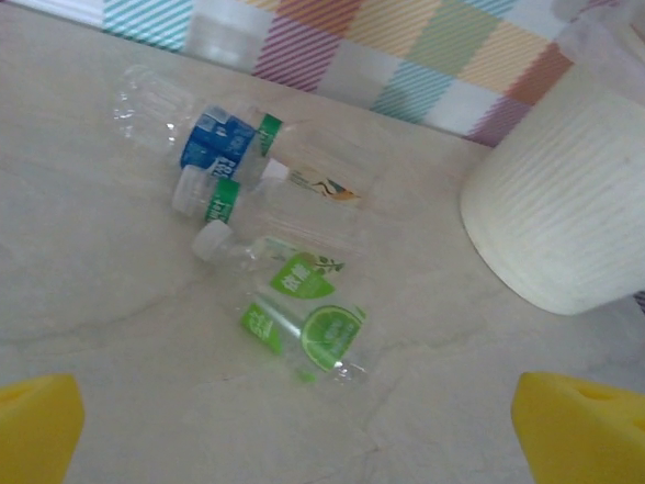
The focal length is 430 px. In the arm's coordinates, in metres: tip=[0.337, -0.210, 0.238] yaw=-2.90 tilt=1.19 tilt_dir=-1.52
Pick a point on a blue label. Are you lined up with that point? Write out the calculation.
Blue label: at (212, 145)
Spot straight below the gripper: below the picture
Error right in the picture ≈ -0.004 m
Error up in the picture ≈ 0.253 m
Picture right, in the arm's axes = (cos(yaw), sin(yaw)) = (cos(-2.90), sin(-2.90)) = (-0.971, -0.239)
Picture up, in the arm's axes = (-sin(yaw), cos(yaw)) = (0.239, -0.971)
Move = error right · picture right + error up · picture up = -0.004 · (-0.971, -0.239) + 0.253 · (0.239, -0.971) = (0.064, -0.245) m
New position = tip + move = (0.337, -0.210) + (0.064, -0.245) = (0.401, -0.455) m
Distance to move = √(0.064² + (-0.245)²) = 0.253 m
Lined up (within 0.02 m)? 0.253 ≥ 0.02, so no
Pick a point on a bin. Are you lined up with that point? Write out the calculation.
Bin: at (568, 205)
Spot straight below the gripper: below the picture
Error right in the picture ≈ 0.330 m
Error up in the picture ≈ 0.252 m
Picture right, in the arm's axes = (cos(yaw), sin(yaw)) = (cos(-2.90), sin(-2.90)) = (-0.971, -0.239)
Picture up, in the arm's axes = (-sin(yaw), cos(yaw)) = (0.239, -0.971)
Move = error right · picture right + error up · picture up = 0.330 · (-0.971, -0.239) + 0.252 · (0.239, -0.971) = (-0.260, -0.324) m
New position = tip + move = (0.337, -0.210) + (-0.260, -0.324) = (0.077, -0.534) m
Distance to move = √((-0.260)² + (-0.324)²) = 0.415 m
Lined up (within 0.02 m)? 0.415 ≥ 0.02, so no
